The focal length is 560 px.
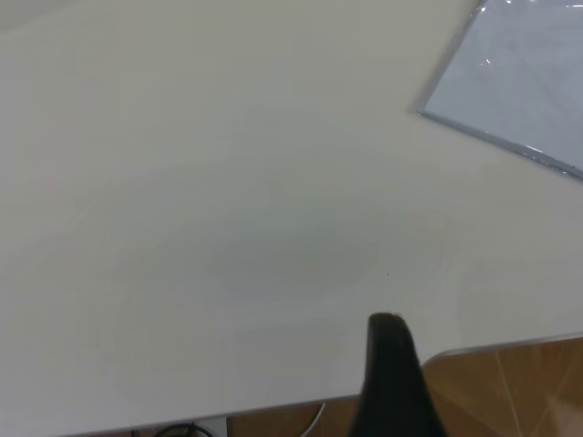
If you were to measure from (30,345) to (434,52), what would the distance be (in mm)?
472

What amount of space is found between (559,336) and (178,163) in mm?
369

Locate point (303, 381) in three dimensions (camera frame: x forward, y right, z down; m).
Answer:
(0.445, 0.005, 0.125)

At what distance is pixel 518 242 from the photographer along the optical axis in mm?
489

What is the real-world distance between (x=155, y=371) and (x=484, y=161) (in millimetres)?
348

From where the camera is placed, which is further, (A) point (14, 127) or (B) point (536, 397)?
(B) point (536, 397)

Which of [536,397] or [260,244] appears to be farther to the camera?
[536,397]

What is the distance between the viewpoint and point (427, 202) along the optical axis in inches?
20.07

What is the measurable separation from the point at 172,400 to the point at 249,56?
35.3 centimetres

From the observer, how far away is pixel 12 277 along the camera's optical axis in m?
0.495

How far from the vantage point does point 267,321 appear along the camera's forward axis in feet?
1.535

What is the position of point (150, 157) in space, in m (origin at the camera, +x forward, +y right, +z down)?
(0.544, -0.143, -0.066)

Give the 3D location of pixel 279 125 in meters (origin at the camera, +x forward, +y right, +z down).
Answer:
(0.554, -0.018, -0.100)

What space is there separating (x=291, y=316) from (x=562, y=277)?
0.754ft

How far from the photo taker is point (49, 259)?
1.644 feet

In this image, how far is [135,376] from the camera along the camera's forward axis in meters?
0.453

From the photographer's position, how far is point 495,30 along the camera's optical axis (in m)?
0.588

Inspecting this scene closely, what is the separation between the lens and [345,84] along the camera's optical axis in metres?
0.571

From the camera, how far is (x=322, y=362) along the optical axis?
0.451m

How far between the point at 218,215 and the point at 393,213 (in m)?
0.160

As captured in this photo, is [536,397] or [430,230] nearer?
[430,230]
